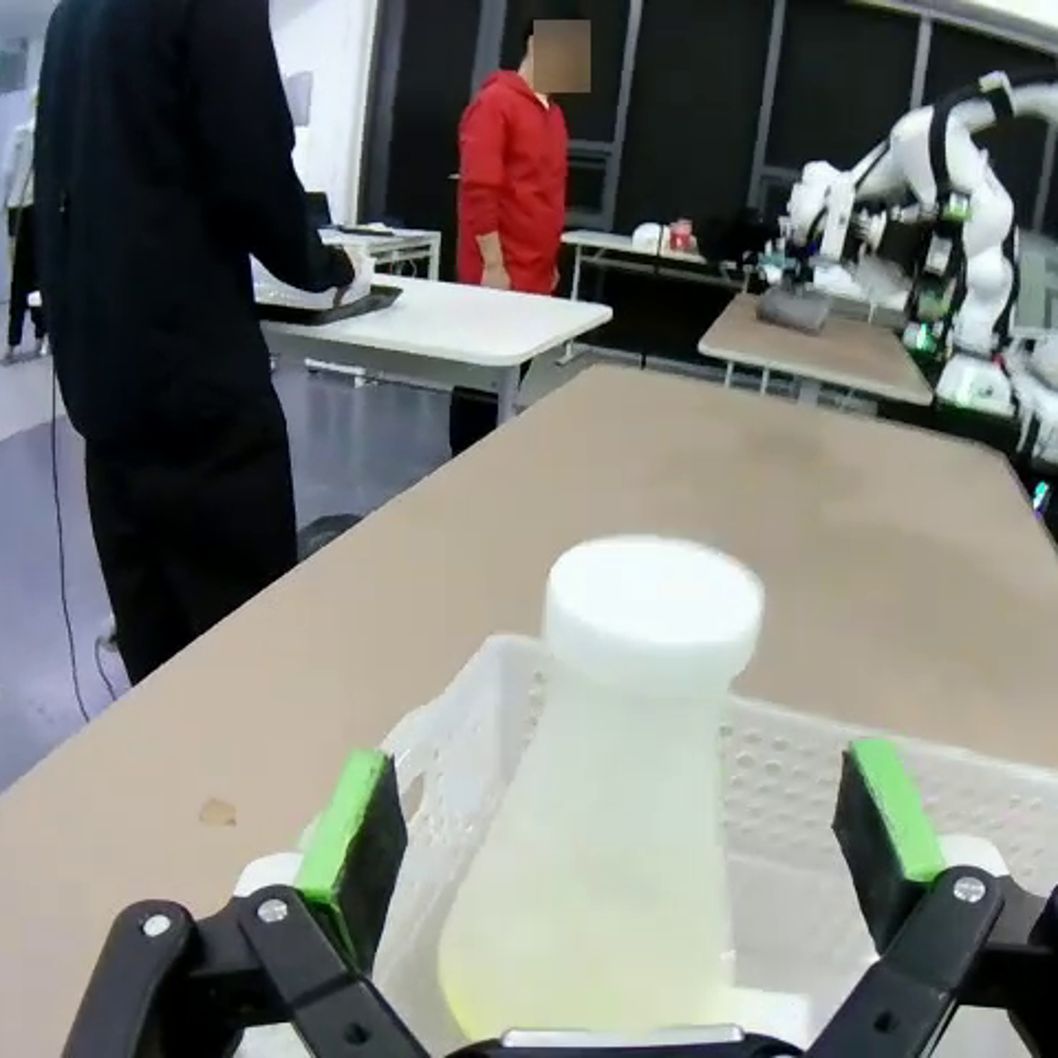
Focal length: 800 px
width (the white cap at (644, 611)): 4.8 centimeters
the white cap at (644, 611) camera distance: 17.4 centimeters
